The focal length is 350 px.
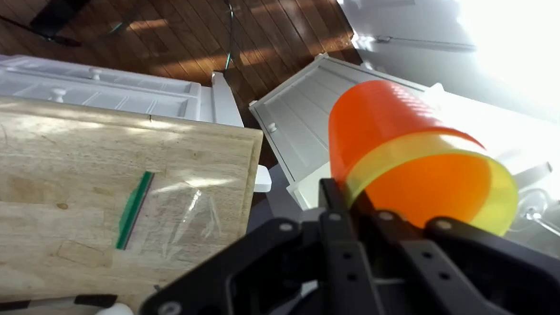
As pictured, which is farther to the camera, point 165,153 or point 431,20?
point 431,20

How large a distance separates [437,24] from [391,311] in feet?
3.38

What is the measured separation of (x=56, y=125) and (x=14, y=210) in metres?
0.17

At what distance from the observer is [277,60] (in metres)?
1.58

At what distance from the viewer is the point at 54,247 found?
0.63 meters

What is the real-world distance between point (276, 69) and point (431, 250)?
1553 millimetres

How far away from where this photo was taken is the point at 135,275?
0.68 meters

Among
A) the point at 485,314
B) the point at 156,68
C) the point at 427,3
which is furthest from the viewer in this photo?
the point at 156,68

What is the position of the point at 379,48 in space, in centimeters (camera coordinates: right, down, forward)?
(39.0, -42.9, 138.9)

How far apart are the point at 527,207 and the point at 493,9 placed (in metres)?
0.43

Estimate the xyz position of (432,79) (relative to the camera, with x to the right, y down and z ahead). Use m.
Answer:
(0.481, -0.247, 1.116)

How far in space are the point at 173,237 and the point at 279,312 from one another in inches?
23.46

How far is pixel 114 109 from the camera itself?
58.0 cm

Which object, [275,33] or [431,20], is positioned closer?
[431,20]

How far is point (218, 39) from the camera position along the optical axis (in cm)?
150.1

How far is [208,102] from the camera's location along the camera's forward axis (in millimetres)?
892

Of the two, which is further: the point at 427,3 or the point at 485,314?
the point at 427,3

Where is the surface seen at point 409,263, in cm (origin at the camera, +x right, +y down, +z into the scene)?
(3.5, 2.9, 9.4)

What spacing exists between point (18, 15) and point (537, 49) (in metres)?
1.62

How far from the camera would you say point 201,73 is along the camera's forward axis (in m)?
1.53

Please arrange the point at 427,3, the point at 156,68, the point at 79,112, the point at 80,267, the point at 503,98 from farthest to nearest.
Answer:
the point at 156,68 > the point at 427,3 > the point at 503,98 > the point at 80,267 > the point at 79,112

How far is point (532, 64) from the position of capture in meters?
0.72

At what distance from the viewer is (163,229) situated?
0.66 meters
